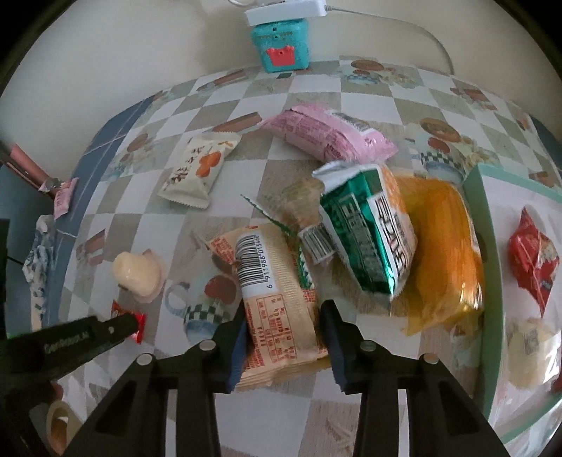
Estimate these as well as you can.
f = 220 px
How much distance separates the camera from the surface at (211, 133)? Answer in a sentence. From the viewpoint of this photo, the surface at (211, 133) is 7.8 in away.
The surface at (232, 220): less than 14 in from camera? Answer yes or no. Yes.
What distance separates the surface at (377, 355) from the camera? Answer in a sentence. The z-distance from the camera to the surface at (377, 355) is 2.7 in.
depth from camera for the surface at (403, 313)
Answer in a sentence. From the viewpoint of this photo, the surface at (403, 313) is 4.8 in away.
